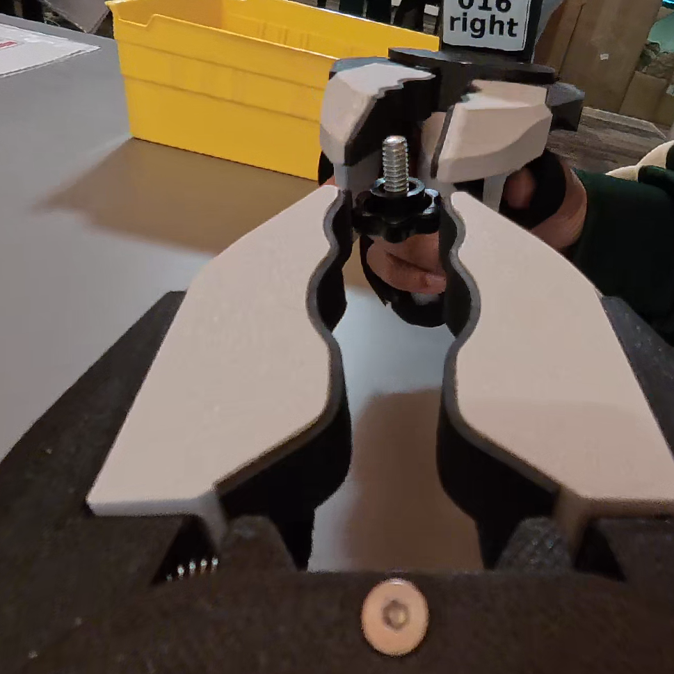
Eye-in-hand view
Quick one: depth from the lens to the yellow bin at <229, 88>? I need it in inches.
It's about 16 in away.
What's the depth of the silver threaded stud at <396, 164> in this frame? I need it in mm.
Estimated at 127 mm.
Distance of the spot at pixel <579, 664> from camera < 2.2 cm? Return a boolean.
false
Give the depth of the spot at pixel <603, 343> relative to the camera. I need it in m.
About 0.08 m from the camera.
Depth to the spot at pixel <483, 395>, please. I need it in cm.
The spot at pixel <483, 395> sits about 8 cm away.
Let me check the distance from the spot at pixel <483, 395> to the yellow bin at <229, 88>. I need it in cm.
Roughly 39 cm.
